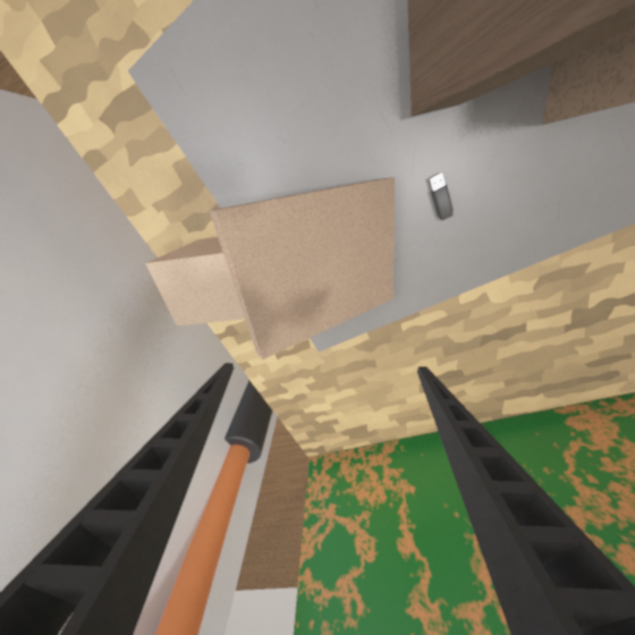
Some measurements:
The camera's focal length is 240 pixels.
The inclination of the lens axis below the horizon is 60°.
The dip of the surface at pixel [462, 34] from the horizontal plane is 71°.
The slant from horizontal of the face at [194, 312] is 0°.
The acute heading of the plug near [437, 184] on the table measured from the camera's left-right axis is 62°.
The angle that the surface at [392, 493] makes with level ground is 90°.
